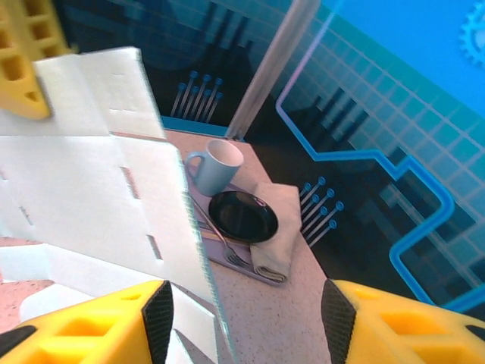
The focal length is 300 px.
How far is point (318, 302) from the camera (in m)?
0.580
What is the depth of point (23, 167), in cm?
19.9
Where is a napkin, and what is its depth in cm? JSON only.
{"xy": [271, 254], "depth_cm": 57.1}
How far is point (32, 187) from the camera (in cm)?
20.8
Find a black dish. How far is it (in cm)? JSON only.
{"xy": [243, 218], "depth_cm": 62.0}
